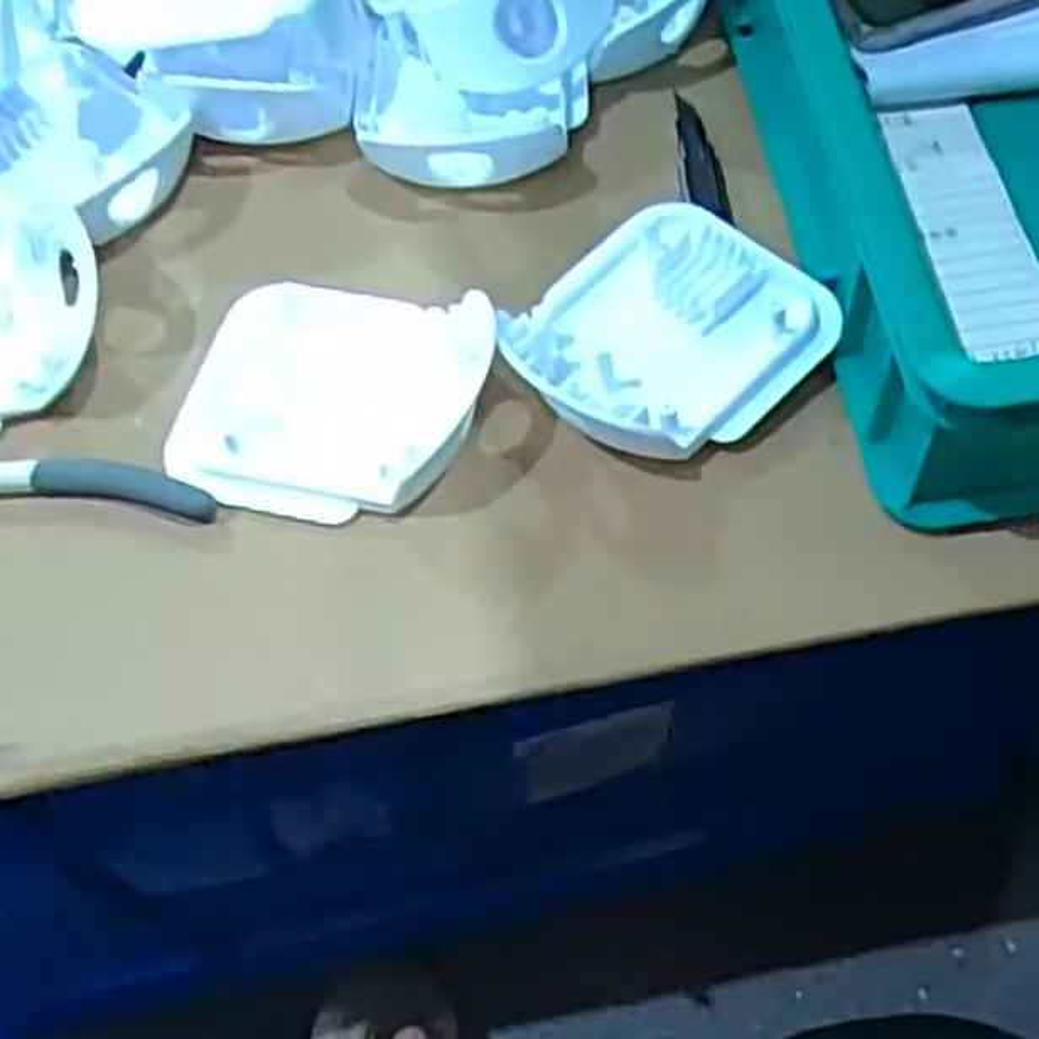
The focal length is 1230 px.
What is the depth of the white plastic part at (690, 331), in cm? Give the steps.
Endpoints: (570, 425), (759, 243)
Physical span ≈ 8.5 cm
Span in pixels = √((759 − 570)² + (425 − 243)²) = 262 px
Distance from the camera = focal length × physical span ÷ span in pixels = 1230 × 8.5 ÷ 262 = 39.9 cm
